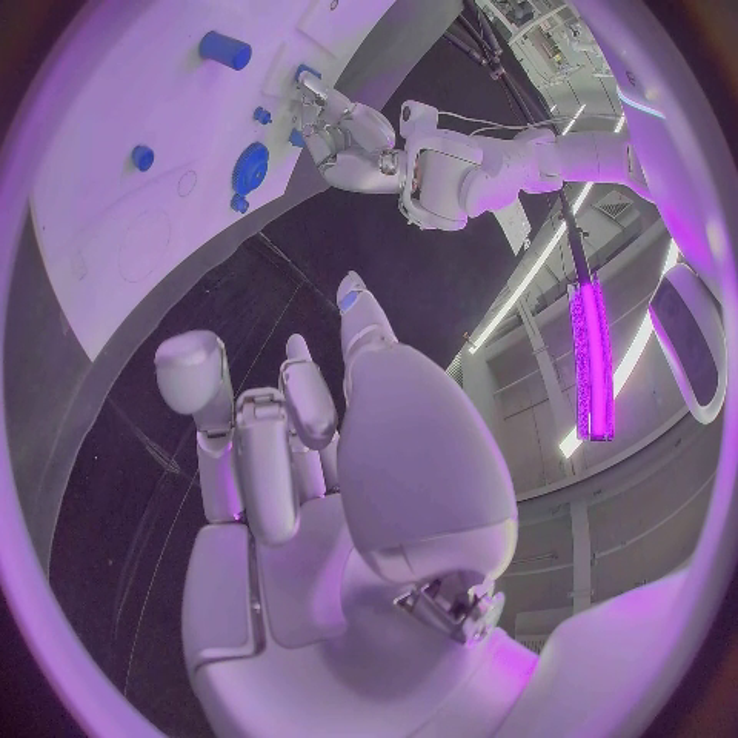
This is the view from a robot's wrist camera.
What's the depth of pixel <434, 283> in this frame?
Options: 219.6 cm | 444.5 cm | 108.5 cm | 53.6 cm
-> 108.5 cm
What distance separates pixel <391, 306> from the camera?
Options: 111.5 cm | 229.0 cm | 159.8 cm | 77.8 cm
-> 111.5 cm
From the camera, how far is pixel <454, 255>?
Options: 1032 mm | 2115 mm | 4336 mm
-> 1032 mm
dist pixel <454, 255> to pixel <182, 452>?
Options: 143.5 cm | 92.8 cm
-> 143.5 cm
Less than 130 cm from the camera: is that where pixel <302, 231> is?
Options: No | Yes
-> Yes
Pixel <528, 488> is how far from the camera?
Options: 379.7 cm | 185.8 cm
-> 185.8 cm
